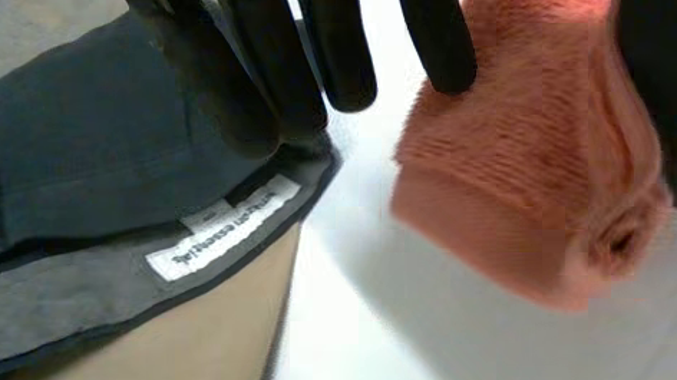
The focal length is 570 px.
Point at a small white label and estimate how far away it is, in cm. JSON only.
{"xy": [224, 230], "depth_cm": 24.4}
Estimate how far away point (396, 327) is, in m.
0.190
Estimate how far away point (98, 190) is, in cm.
23.5
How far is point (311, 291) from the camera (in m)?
0.219
